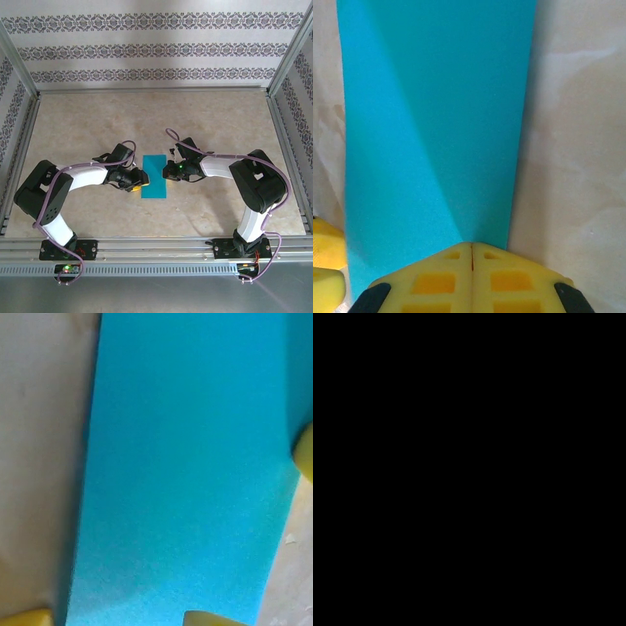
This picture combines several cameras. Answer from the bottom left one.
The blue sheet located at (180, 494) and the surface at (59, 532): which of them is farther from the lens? The blue sheet located at (180, 494).
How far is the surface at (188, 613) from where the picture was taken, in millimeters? Approximately 91 mm.
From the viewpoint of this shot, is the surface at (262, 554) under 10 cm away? No.
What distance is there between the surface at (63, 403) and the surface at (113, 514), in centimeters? Approximately 3.1 cm.
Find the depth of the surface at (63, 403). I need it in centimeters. Approximately 7.1 cm.
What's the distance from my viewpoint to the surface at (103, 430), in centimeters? Approximately 8.0 cm.
